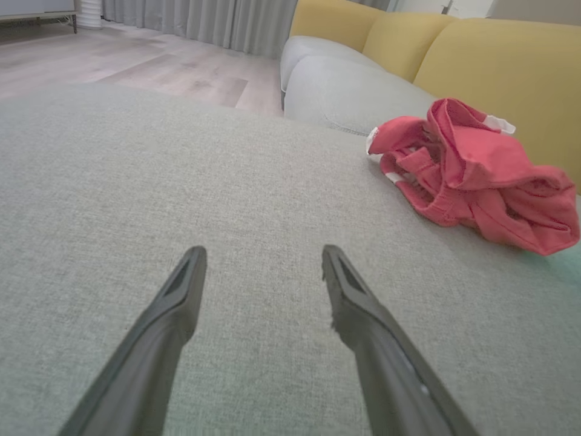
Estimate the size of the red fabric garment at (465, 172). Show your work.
Real size ≈ 17.8 cm
Edge pixels: (393, 119), (566, 248)
Apparent size = √((566 − 393)² + (248 − 119)²) = 216 px
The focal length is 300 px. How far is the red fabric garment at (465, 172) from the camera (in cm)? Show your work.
Depth = focal length × real size / apparent size = 300 × 17.8 / 216 = 24.7 cm
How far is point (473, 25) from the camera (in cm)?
112.8
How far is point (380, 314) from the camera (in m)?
0.075
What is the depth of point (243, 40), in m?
3.216
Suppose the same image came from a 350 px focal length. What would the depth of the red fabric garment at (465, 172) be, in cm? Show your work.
Depth = focal length × real size / apparent size = 350 × 17.8 / 216 = 28.8 cm
